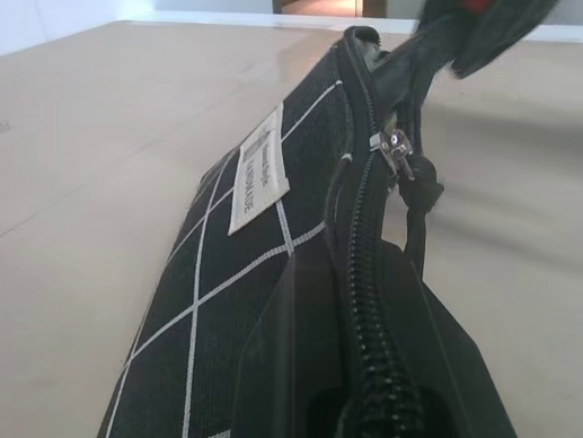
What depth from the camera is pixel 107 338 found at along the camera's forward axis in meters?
0.185

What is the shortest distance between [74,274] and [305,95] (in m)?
0.145

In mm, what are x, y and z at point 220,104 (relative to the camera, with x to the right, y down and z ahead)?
(-63, -102, 402)

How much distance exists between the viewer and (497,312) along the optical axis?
0.574ft

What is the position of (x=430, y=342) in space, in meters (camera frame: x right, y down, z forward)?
(0.020, 0.018, 0.064)

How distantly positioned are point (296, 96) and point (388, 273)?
0.117 meters

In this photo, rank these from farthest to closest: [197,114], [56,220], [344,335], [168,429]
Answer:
[197,114], [56,220], [168,429], [344,335]

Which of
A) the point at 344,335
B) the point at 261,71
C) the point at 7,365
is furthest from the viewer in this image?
the point at 261,71

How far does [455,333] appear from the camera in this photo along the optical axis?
0.068 meters

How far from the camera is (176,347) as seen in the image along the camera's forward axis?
0.138 meters

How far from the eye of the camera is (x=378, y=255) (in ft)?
0.240

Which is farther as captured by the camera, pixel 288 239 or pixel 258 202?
pixel 258 202

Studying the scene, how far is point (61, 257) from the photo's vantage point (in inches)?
9.23

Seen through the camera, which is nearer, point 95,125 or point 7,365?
point 7,365

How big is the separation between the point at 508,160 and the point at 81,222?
10.15 inches

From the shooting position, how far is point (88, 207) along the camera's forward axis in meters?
0.274

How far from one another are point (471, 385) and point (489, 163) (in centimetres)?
23.9

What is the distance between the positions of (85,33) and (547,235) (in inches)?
29.88

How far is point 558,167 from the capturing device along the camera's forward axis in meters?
0.262

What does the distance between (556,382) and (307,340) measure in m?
0.129

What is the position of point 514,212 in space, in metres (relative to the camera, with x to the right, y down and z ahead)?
(0.116, -0.003, 0.228)

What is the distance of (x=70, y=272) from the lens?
0.734ft

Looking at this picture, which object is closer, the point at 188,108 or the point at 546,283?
the point at 546,283
